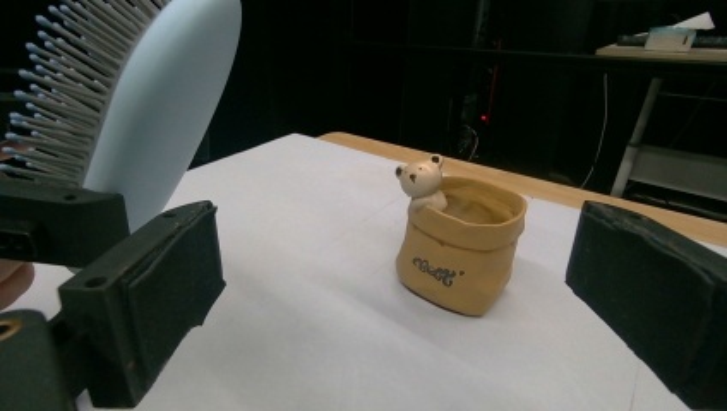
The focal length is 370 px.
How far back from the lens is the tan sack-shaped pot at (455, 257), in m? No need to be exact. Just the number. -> 0.24
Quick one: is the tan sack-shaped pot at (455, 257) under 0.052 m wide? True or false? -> False.
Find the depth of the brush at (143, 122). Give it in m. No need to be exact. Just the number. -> 0.10
